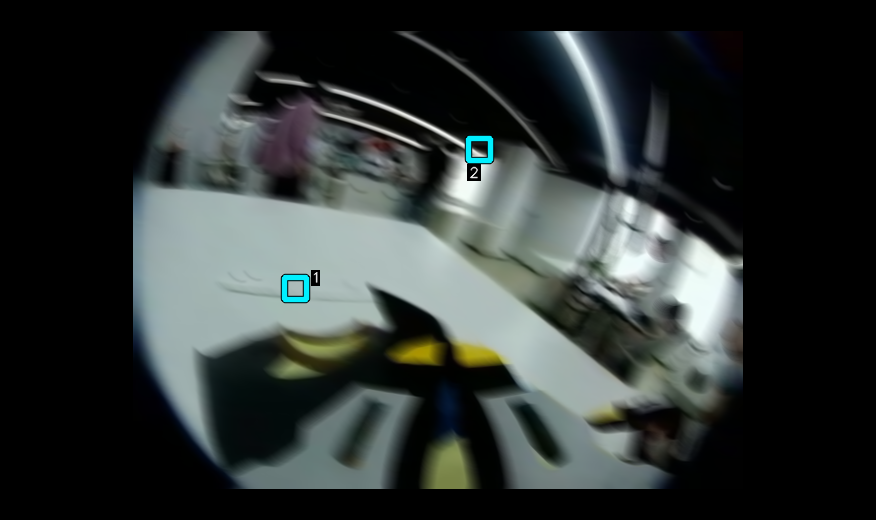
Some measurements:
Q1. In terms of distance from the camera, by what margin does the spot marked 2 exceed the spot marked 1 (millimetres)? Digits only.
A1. 4762

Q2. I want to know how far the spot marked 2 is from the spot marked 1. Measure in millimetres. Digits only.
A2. 5734

